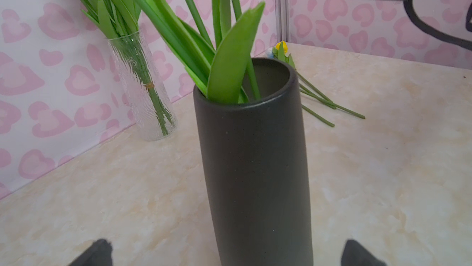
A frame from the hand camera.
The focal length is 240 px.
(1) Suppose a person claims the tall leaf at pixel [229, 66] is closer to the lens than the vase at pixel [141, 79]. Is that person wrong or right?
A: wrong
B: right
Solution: B
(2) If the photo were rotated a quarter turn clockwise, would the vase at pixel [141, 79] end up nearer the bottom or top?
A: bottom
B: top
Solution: B
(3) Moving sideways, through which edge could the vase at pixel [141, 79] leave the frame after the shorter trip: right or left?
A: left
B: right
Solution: A
